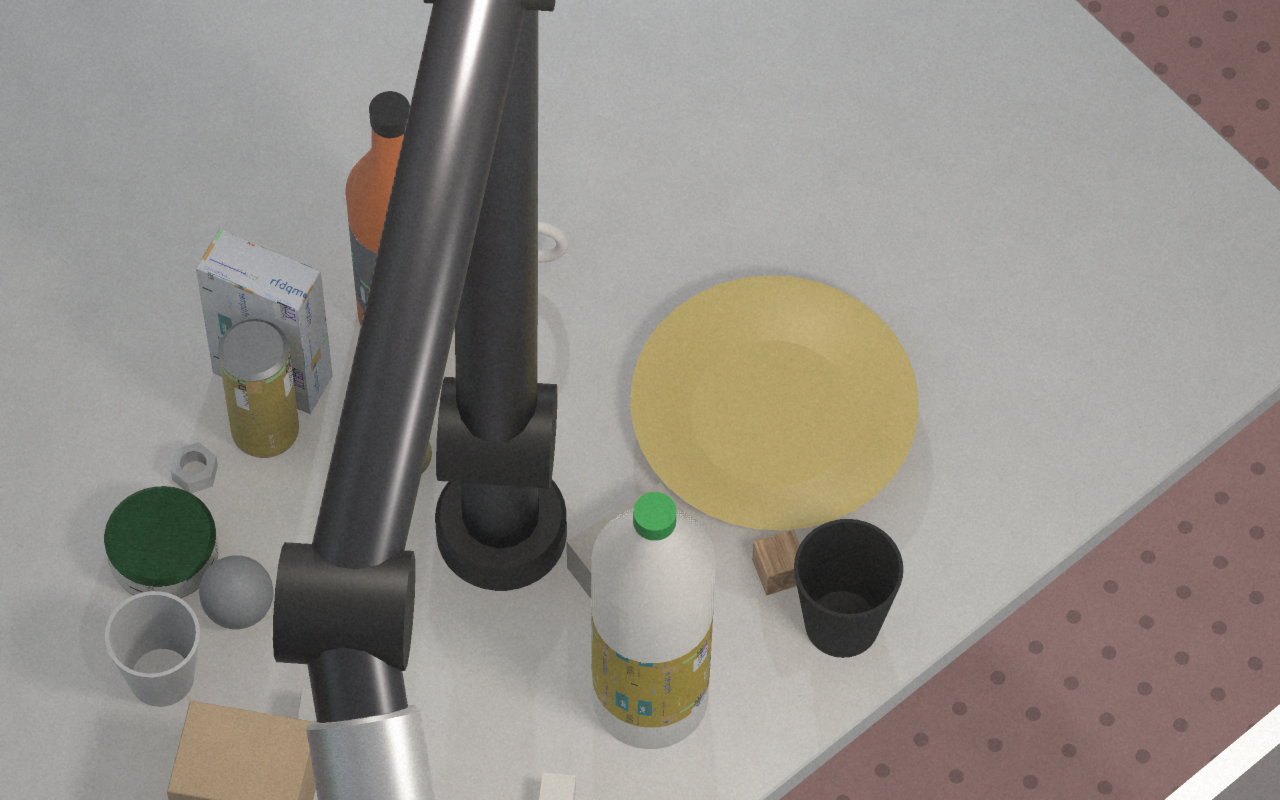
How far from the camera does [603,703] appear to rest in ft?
10.593

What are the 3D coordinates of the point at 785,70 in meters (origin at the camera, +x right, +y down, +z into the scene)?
(0.118, -0.268, 3.543)

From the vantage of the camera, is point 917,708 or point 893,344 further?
point 917,708

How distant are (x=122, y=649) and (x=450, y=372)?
353 millimetres

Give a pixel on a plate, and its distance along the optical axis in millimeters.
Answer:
[774, 402], 3395 millimeters

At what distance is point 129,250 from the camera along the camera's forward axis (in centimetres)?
345.9

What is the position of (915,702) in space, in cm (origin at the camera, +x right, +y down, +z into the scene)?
(25.9, 28.5, 409.5)

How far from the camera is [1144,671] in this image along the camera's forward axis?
4112 mm

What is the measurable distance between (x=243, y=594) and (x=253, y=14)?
55.3 centimetres

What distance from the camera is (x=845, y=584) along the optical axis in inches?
130.34

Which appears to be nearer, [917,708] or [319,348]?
[319,348]

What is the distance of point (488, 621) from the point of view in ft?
10.855

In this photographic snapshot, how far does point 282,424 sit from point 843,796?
3.029 ft

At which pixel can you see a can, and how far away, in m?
[161,541], 3.299 m

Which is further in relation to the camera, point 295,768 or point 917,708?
point 917,708

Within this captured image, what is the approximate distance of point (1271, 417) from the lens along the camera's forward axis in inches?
166.97

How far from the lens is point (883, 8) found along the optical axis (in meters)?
3.572

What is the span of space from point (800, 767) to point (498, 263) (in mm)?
502

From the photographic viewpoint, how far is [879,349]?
3.402 metres
